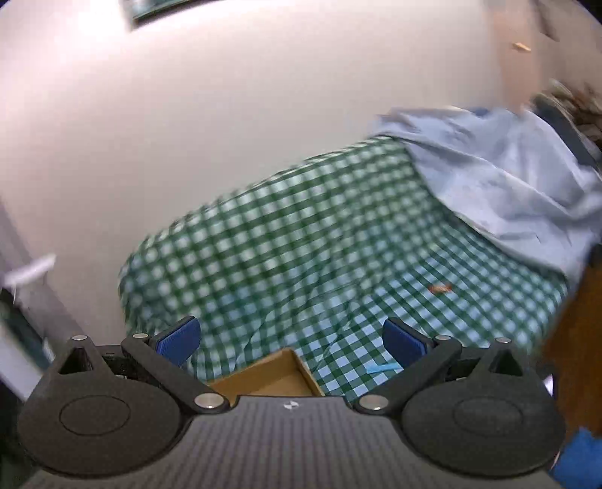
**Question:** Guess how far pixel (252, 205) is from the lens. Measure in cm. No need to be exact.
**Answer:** 90

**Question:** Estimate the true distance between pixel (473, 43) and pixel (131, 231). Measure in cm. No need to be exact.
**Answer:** 202

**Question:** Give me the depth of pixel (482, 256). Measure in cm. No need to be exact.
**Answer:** 87

